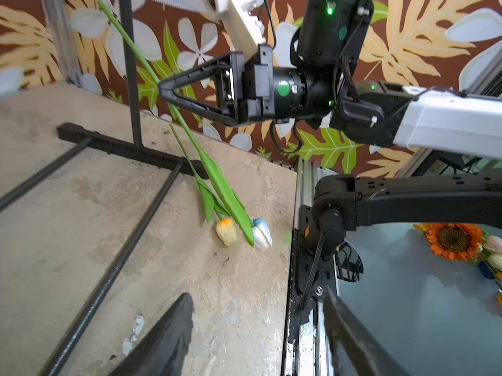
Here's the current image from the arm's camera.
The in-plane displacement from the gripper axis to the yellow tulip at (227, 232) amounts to 5.7 cm to the left and 14.4 cm down.
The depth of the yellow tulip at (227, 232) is 36.3 cm.
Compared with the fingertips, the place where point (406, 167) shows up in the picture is higher.
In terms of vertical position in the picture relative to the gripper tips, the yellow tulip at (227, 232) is further up.
